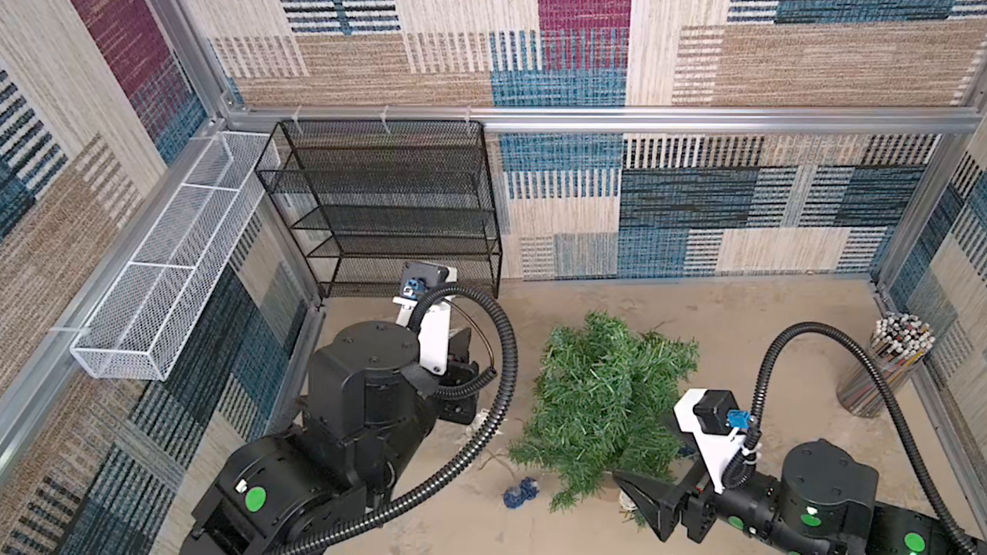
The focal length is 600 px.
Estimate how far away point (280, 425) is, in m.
0.42
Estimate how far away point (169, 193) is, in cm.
80.8
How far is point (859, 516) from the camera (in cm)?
45.2
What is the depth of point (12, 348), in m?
0.60
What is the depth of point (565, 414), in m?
0.68
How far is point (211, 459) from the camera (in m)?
0.92
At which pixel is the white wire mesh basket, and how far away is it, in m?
(136, 334), 0.709 m
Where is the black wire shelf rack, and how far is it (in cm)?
(373, 208), 113.1 cm
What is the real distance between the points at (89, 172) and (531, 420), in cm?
60.0
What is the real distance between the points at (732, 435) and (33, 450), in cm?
71.4
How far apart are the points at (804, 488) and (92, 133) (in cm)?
87.0
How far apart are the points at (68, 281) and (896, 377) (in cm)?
111.7
